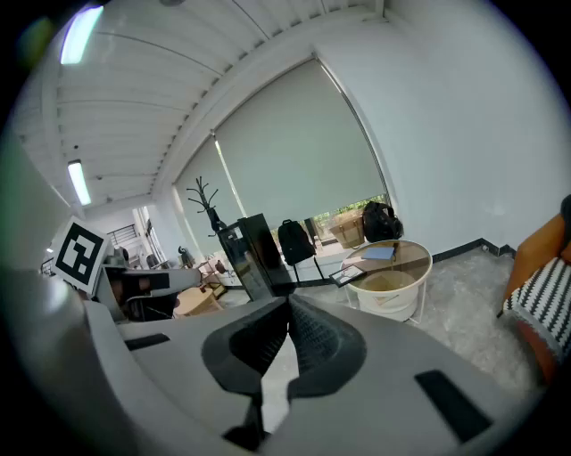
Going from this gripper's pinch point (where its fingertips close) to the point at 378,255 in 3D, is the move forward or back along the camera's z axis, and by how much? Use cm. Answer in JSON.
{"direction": "forward", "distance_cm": 75.3}

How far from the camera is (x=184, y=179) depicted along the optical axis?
2439mm

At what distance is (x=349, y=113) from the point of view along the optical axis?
1.096 metres

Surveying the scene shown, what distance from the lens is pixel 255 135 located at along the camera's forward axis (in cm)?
157.1

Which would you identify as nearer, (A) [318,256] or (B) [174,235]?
(A) [318,256]

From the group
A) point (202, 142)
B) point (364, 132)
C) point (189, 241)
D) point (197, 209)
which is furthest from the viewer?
point (189, 241)

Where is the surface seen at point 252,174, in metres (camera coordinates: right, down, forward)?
(-0.494, -0.752, 1.743)

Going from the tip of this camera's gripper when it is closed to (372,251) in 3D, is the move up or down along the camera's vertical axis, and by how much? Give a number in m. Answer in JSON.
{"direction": "down", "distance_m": 0.125}

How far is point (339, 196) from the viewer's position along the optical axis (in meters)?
1.389

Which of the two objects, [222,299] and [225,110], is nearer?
[225,110]

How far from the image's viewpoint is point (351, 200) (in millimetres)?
1352

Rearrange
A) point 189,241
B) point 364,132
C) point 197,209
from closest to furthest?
point 364,132, point 197,209, point 189,241

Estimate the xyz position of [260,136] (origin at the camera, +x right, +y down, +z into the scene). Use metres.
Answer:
(-0.354, -1.209, 1.547)

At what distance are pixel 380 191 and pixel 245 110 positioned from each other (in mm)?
2055

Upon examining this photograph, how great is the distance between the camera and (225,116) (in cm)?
162.9

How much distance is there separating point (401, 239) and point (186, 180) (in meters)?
3.664

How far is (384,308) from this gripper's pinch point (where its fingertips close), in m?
0.973

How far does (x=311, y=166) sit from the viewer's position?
141.7cm

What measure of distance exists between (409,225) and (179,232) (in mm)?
4057

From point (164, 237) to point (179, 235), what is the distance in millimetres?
1269

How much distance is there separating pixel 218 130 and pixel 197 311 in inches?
102.98

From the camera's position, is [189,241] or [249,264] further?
[189,241]

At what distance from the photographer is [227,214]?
83.43 inches

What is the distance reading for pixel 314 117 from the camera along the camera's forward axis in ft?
4.076

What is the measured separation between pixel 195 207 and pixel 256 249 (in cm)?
205.5

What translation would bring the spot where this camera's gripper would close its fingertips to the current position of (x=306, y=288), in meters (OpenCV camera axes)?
(0.243, 0.708, 1.521)

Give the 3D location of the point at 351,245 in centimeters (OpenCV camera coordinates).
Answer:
(65.6, 17.2, 130.0)
